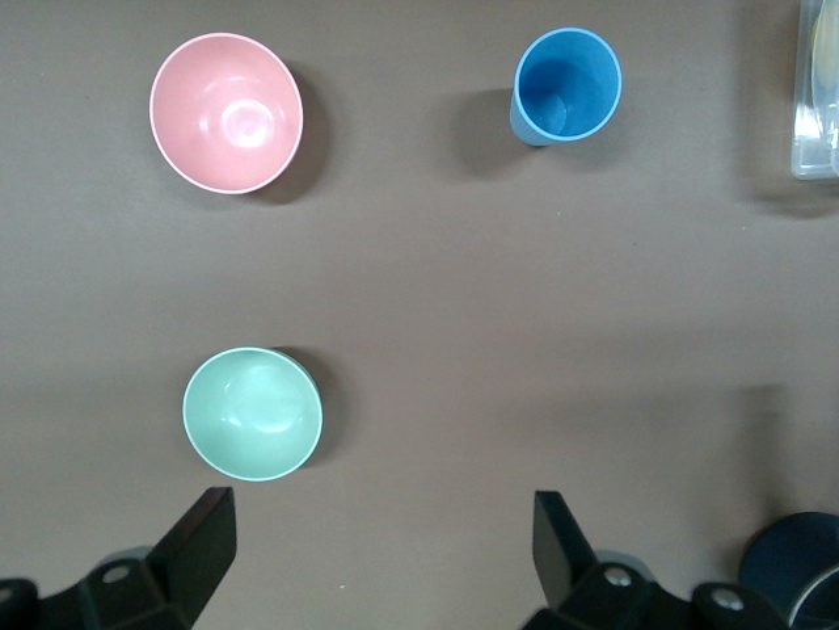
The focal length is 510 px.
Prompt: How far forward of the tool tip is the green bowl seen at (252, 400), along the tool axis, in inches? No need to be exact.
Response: 14 in.

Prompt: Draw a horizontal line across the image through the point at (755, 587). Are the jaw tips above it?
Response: Yes.

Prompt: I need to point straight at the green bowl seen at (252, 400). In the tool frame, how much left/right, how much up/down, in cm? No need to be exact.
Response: 17 cm left, 7 cm down.

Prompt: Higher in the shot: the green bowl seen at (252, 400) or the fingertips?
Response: The green bowl seen at (252, 400).

